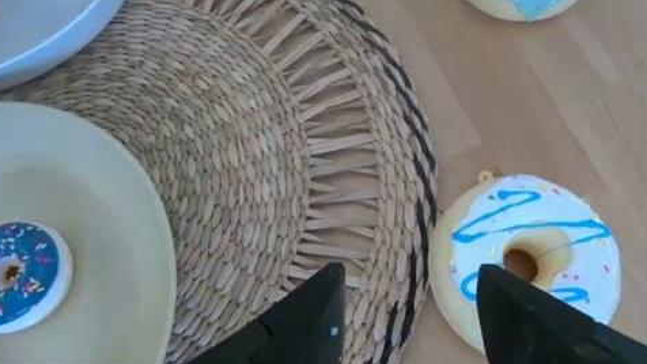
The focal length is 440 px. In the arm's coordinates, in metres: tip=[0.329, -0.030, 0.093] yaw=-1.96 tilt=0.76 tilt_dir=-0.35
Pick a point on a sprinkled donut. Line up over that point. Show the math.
Sprinkled donut: pixel (11, 268)
Going straight down, the gripper lands at: (405, 345)
Offset right in the picture ≈ -0.171 m
Offset up in the picture ≈ 0.028 m
Picture right, in the arm's axes = (cos(yaw), sin(yaw)) = (cos(-1.96), sin(-1.96)) = (-0.379, -0.925)
Picture up, in the arm's axes = (-sin(yaw), cos(yaw)) = (0.925, -0.379)
Move = offset right * picture right + offset up * picture up = -0.171 * (-0.379, -0.925) + 0.028 * (0.925, -0.379) = (0.091, 0.148) m
Target = tip + move = (0.329, -0.030) + (0.091, 0.148) = (0.420, 0.118) m
Length of the move = sqrt(0.091^2 + 0.148^2) = 0.174 m
Already lined up (within 0.02 m)? 0.174 >= 0.02, so no
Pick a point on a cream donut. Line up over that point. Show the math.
Cream donut: pixel (518, 213)
Going straight down, the gripper lands at: (405, 345)
Offset right in the picture ≈ 0.050 m
Offset up in the picture ≈ 0.052 m
Picture right, in the arm's axes = (cos(yaw), sin(yaw)) = (cos(-1.96), sin(-1.96)) = (-0.379, -0.925)
Picture up, in the arm's axes = (-sin(yaw), cos(yaw)) = (0.925, -0.379)
Move = offset right * picture right + offset up * picture up = 0.050 * (-0.379, -0.925) + 0.052 * (0.925, -0.379) = (0.029, -0.066) m
Target = tip + move = (0.329, -0.030) + (0.029, -0.066) = (0.358, -0.096) m
Length of the move = sqrt(0.029^2 + (-0.066)^2) = 0.072 m
Already lined up (within 0.02 m)? 0.072 >= 0.02, so no
